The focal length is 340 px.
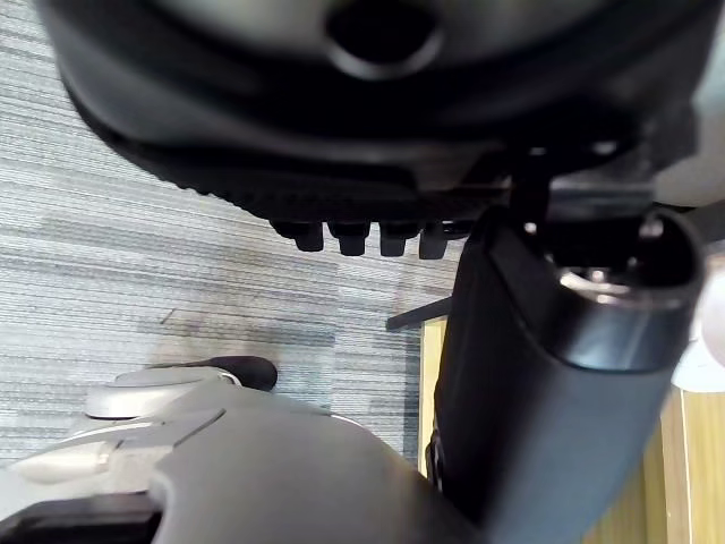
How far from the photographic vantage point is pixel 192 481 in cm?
6.3

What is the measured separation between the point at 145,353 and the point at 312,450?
502 millimetres

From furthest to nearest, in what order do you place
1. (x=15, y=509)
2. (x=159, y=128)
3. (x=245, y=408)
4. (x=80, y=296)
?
(x=80, y=296) → (x=245, y=408) → (x=15, y=509) → (x=159, y=128)

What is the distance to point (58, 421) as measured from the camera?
1.399 feet

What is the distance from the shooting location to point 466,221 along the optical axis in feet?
0.242

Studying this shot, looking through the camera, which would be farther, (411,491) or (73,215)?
(73,215)

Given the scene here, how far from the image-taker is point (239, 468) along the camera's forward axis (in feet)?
0.218

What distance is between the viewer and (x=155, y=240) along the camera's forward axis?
1.595ft

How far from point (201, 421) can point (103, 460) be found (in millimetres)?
24

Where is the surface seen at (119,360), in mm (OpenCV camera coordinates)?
(-348, 98, 458)

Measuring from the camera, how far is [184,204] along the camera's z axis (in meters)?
0.501

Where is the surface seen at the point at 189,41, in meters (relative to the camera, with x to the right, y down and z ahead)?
(-0.021, -0.028, 0.038)

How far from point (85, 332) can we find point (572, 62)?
58.7cm

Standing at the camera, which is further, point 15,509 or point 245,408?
point 245,408

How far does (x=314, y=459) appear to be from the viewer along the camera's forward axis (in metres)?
0.070

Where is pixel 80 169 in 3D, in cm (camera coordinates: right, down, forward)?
(-40.7, -16.5, 46.4)

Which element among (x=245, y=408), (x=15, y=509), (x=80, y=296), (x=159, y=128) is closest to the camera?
(x=159, y=128)

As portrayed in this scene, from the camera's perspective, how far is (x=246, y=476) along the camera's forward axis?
6.4 centimetres

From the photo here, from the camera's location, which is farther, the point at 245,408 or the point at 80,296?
the point at 80,296

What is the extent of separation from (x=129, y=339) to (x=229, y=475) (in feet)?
1.666

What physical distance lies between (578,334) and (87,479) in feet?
0.340

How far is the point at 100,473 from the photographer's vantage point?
0.074 m

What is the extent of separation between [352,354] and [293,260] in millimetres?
182
